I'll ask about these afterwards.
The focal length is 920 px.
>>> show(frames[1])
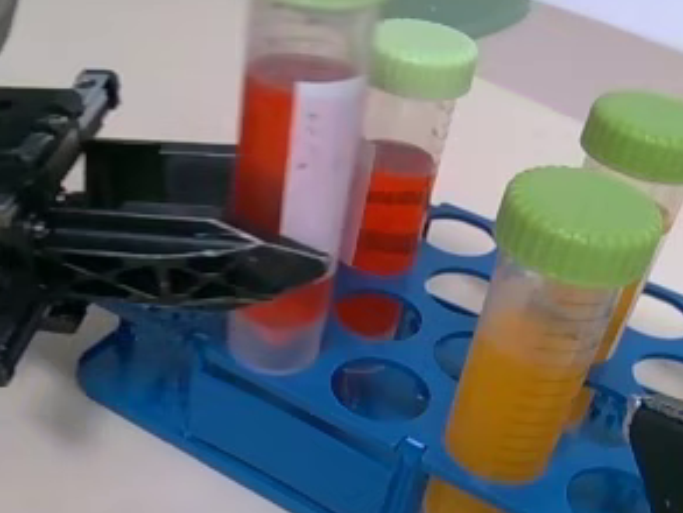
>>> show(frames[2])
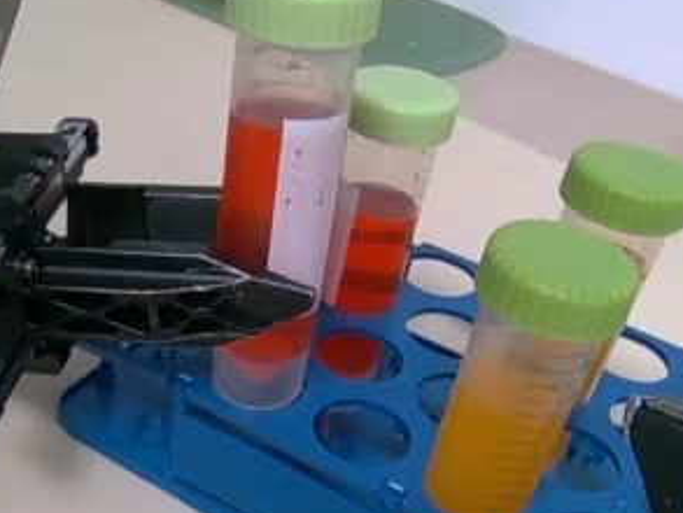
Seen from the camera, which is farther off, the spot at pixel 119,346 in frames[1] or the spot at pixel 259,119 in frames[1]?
The spot at pixel 119,346 in frames[1].
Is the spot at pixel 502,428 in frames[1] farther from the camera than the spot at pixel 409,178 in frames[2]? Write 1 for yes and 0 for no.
0
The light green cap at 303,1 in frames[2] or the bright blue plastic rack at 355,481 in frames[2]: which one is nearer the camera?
The light green cap.
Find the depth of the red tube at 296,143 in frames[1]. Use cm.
23.1 cm.
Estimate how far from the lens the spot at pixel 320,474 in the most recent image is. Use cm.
26.3 cm.
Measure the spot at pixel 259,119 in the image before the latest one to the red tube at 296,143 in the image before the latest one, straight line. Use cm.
1.1 cm.
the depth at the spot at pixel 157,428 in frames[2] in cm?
30.0 cm.
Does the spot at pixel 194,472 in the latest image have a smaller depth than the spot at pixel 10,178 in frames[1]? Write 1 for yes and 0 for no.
0
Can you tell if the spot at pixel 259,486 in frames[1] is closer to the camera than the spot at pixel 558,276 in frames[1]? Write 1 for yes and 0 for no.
0
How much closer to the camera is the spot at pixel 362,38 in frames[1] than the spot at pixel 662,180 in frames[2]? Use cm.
3.9 cm.
